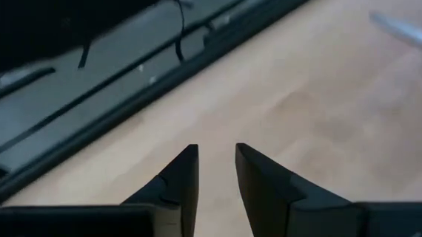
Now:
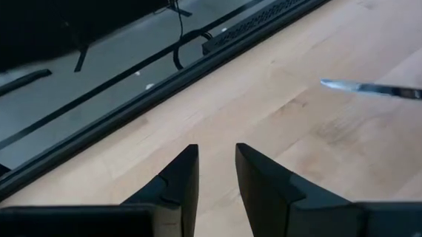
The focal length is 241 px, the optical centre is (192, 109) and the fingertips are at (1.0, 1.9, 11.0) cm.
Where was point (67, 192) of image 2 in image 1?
[67, 192]
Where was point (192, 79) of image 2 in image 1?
[193, 71]
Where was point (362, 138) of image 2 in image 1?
[365, 134]
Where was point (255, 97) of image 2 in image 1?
[255, 91]
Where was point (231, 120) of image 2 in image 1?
[231, 115]
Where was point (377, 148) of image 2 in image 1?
[381, 144]
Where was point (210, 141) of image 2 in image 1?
[210, 137]
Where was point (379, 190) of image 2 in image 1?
[382, 188]
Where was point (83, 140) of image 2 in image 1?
[84, 138]
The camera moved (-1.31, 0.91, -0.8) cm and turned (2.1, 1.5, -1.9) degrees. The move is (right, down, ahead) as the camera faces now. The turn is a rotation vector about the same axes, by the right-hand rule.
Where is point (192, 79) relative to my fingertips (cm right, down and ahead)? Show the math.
Match in image 1: (193, 71)
Lens distortion: small
Without the rotation = (193, 71) rotated by (-2.1, -1.5, 1.9) degrees = (188, 80)
Parallax in x = 188 − 192 = -4 px, too small to triangulate
Depth ≈ 37.0 cm
Right of the camera = (x − centre x) × depth ÷ focal length = (192 − 192) × 37.0 ÷ 241 = 0.0 cm
Down from the camera = (y − centre y) × depth ÷ focal length = (79 − 109) × 37.0 ÷ 241 = -4.6 cm
From the fingertips = (right, down, depth) − fingertips = (0.0, -4.6, 37.0) − (1.0, 1.9, 11.0) = (-1.0, -6.5, 26.0) cm
Between the fingers? no
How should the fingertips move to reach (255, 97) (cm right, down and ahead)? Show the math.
Match in image 1: (255, 91)
Lens distortion: small
Without the rotation = (255, 91) rotated by (-2.1, -1.5, 1.9) degrees = (249, 102)
Parallax in x = 249 − 255 = -6 px, too small to triangulate
Depth ≈ 33.7 cm
Right of the camera = (x − centre x) × depth ÷ focal length = (255 − 192) × 33.7 ÷ 241 = 8.8 cm
Down from the camera = (y − centre y) × depth ÷ focal length = (97 − 109) × 33.7 ÷ 241 = -1.7 cm
From the fingertips = (right, down, depth) − fingertips = (8.8, -1.7, 33.7) − (1.0, 1.9, 11.0) = (7.8, -3.6, 22.7) cm
Between the fingers? no
